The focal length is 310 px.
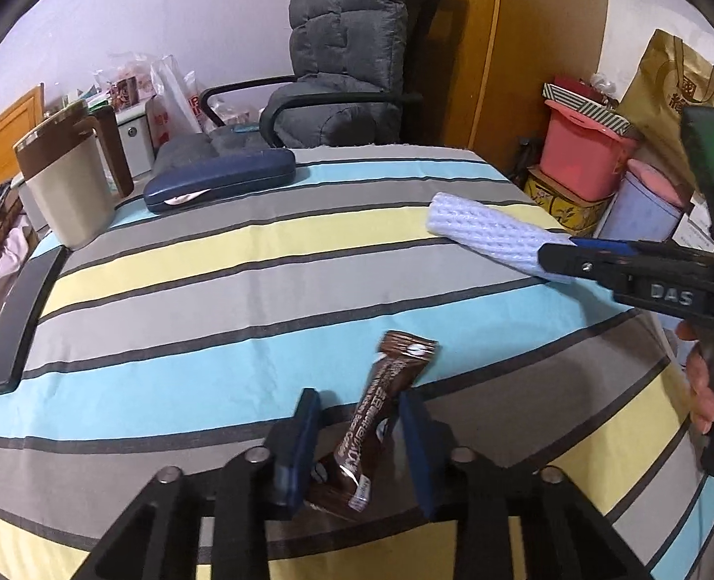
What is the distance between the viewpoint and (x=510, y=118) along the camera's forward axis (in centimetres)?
54.2

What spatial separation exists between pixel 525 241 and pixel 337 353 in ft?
0.463

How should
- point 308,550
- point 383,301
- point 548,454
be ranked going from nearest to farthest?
1. point 308,550
2. point 548,454
3. point 383,301

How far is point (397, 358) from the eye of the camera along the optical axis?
0.132m

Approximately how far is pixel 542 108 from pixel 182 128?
3.268 feet

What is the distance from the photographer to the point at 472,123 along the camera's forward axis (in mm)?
530

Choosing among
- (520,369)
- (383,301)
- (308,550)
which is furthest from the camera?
(383,301)

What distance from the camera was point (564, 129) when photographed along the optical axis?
0.518 metres

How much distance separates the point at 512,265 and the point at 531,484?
16.0 cm

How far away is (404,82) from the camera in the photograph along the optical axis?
41.7cm

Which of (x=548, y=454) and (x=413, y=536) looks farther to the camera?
(x=548, y=454)

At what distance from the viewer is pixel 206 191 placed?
236mm

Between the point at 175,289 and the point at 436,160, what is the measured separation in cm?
30.2

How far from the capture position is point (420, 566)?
0.242ft

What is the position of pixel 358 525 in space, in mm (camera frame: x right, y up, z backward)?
(0, -85, -86)

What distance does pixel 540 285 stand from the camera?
0.182 metres

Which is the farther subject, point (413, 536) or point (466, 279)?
point (466, 279)

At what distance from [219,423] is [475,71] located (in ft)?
2.178

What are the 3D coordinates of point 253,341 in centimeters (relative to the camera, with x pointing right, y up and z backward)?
(-5.1, -2.5, -14.2)

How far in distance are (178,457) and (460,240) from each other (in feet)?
0.677

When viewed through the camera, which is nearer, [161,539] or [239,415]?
[161,539]

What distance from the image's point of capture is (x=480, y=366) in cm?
13.8

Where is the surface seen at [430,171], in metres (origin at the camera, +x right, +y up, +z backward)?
(0.078, 0.128, -0.301)
